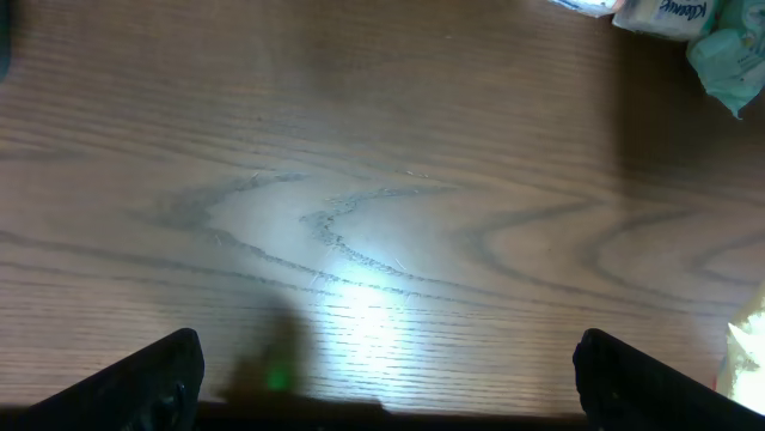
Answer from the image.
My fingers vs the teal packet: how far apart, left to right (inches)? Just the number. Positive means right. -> 8.6
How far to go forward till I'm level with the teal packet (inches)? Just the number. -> 7.7
